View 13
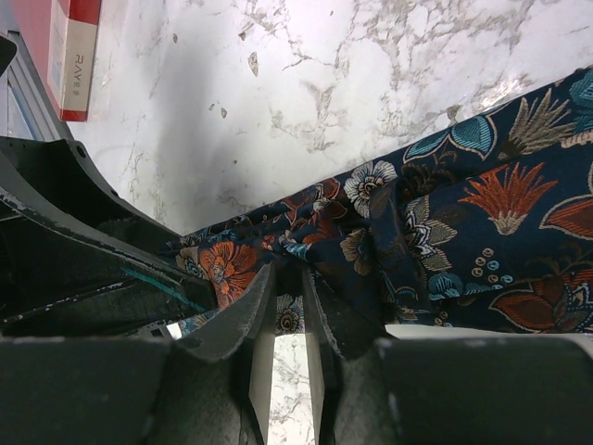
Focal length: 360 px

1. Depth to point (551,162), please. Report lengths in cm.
9.3 cm.
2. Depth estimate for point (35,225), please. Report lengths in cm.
14.5 cm.
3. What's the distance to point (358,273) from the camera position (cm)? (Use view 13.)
13.0 cm.
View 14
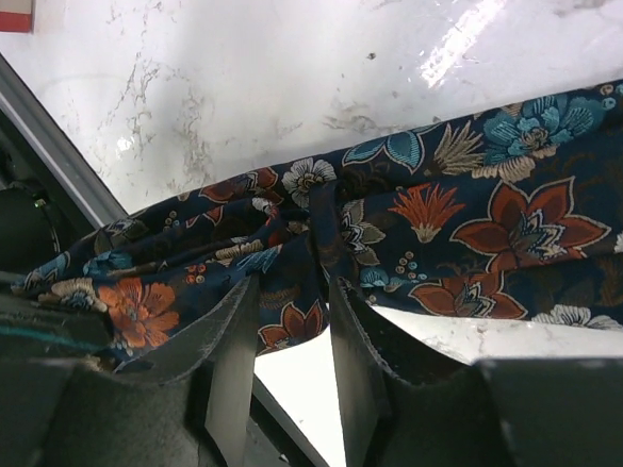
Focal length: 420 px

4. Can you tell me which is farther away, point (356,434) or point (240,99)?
Point (240,99).
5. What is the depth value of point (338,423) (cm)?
21.3 cm.
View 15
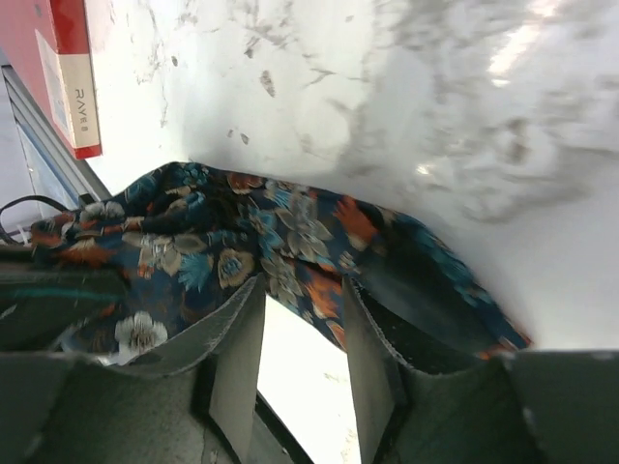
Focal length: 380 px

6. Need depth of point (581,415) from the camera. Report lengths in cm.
3.0 cm.
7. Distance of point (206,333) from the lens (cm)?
9.0 cm.
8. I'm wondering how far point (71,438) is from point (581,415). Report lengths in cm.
4.4 cm.
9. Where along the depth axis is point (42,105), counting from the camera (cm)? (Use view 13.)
42.5 cm.
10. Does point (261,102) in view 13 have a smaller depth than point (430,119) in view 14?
Nope.
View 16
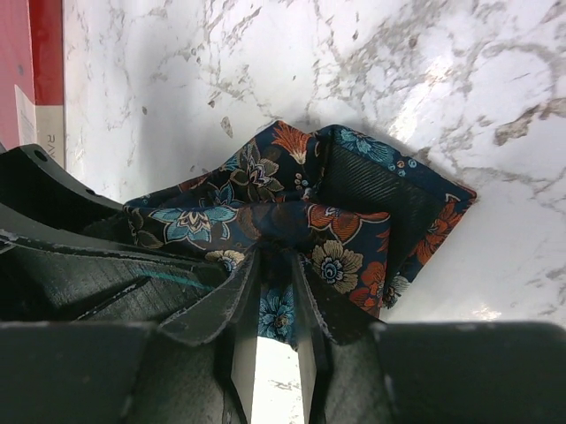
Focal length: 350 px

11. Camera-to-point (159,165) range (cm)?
22.7 cm.
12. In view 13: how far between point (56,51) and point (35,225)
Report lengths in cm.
23.5 cm.
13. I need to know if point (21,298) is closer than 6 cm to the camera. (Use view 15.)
Nope.
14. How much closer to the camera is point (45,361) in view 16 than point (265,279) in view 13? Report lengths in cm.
9.2 cm.
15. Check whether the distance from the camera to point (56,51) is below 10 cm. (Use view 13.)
Nope.
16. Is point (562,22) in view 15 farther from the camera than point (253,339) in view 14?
Nope.
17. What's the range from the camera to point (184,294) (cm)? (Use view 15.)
16.9 cm.
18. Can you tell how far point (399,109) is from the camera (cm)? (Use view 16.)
12.6 cm.
